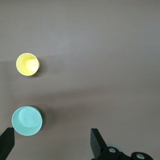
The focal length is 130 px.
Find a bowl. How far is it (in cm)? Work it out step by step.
Location: (27, 120)
Edge pixels: (11, 120), (42, 120)
Apparent span = 42 − 11 = 31 px
Physical span ≈ 12.2 cm
Distance = focal length × physical span ÷ apparent span = 130 × 12.2 ÷ 31 = 51.2 cm
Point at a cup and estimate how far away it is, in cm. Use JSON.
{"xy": [27, 64], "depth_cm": 51.0}
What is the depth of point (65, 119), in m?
0.544
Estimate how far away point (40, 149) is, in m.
0.565
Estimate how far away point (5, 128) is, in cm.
55.4
